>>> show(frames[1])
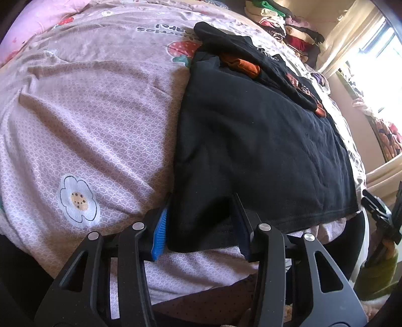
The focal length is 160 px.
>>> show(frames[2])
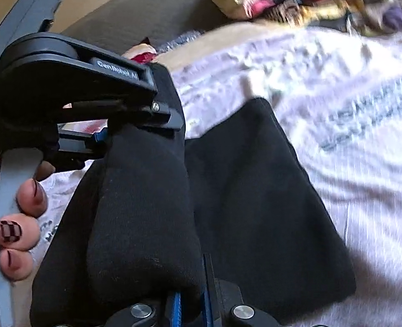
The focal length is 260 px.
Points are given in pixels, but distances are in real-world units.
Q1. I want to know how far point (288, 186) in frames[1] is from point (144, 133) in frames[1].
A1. As the crow flies, point (288, 186) in frames[1] to point (144, 133) in frames[1] is 5.8 inches.

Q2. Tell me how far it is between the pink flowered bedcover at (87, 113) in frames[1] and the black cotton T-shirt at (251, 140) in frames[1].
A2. Measured point to point, the pink flowered bedcover at (87, 113) in frames[1] and the black cotton T-shirt at (251, 140) in frames[1] are 6.0 inches apart.

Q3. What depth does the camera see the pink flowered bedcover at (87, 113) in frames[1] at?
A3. The camera sees the pink flowered bedcover at (87, 113) in frames[1] at a depth of 3.9 inches.

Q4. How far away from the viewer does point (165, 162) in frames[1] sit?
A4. Relative to the camera, point (165, 162) in frames[1] sits at a depth of 4.5 inches.

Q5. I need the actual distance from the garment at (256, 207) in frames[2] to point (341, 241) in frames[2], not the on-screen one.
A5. A string stretched from the garment at (256, 207) in frames[2] to point (341, 241) in frames[2] would measure 2.1 inches.

